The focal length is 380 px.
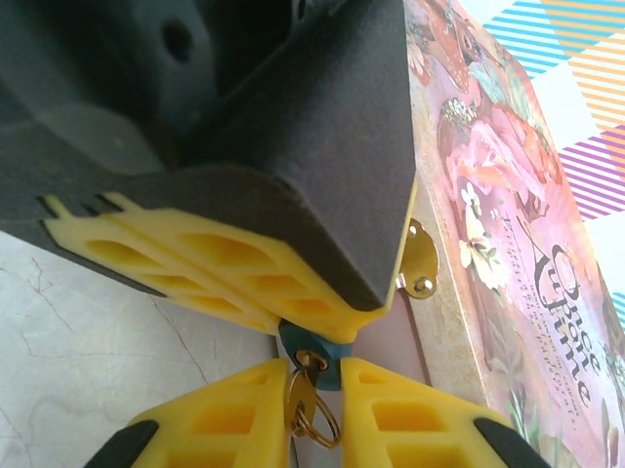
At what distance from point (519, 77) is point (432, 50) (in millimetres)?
109

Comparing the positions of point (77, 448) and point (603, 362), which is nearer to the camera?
point (77, 448)

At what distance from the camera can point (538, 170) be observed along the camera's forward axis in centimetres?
19.5

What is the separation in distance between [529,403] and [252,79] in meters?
0.13

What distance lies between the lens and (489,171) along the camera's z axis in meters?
0.15

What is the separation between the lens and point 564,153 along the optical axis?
17.07 inches

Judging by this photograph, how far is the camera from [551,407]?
0.12 meters

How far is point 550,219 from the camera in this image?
0.18 meters

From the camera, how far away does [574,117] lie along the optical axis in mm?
421

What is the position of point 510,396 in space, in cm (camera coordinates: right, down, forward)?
(5.9, 4.7, 11.1)

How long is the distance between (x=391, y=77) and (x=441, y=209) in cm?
6.9

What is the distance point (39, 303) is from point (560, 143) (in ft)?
1.66

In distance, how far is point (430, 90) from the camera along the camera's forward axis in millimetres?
138

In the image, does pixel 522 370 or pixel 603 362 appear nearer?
pixel 522 370

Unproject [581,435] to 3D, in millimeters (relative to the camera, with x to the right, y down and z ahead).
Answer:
(96, 71, 134)

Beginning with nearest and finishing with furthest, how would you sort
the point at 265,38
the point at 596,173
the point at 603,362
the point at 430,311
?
the point at 265,38 → the point at 430,311 → the point at 603,362 → the point at 596,173

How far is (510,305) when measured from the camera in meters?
0.13

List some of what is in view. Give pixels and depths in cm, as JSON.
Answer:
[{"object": "key", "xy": [301, 390], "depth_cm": 8.8}]
